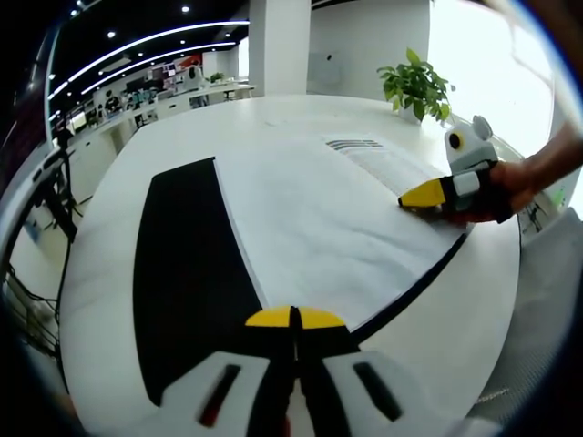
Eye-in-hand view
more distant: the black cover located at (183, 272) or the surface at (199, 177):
The surface at (199, 177).
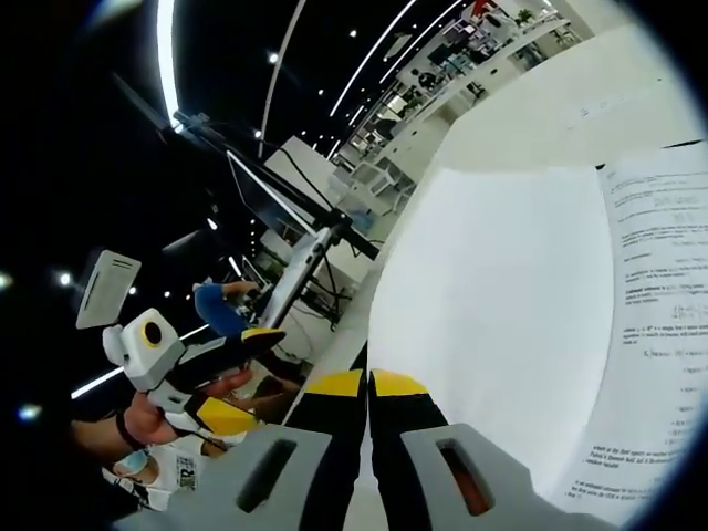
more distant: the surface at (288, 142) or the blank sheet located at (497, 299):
The surface at (288, 142).
